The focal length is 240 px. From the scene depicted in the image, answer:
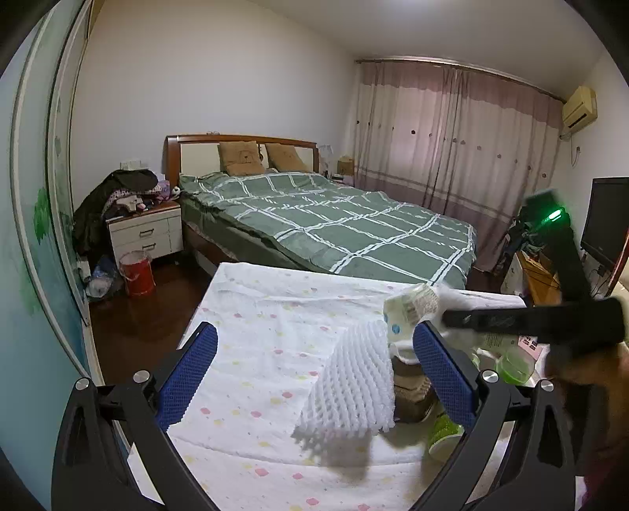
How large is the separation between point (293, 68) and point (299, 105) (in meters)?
0.486

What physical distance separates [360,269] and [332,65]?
3137mm

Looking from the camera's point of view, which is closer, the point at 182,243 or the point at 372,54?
the point at 182,243

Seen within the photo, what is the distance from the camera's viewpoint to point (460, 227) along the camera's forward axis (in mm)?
1726

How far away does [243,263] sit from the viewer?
40.0 centimetres

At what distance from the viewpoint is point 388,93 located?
8.612 feet

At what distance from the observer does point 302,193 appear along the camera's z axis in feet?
6.538

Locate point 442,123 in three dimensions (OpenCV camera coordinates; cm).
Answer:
(161.1, -168.3, 233.5)

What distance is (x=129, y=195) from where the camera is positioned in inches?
49.06

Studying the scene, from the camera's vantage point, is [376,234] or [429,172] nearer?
[376,234]

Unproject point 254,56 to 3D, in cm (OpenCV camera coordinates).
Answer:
(-58.7, -207.0, 177.1)

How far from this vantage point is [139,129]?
4.450 feet

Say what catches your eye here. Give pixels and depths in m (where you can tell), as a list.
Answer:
- red bucket (137, 271): 1.244 m
- wooden headboard (239, 138): 2.069 m
- air conditioner (580, 108)
- white nightstand (145, 232): 1.398 m
- dark screen (607, 220)
- bed (326, 220): 1.367 m

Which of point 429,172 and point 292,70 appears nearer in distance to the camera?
point 292,70

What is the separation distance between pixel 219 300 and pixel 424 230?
1.467m

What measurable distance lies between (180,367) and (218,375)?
0.175 meters

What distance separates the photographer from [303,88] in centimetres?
238.8

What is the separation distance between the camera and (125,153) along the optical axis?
4.441ft
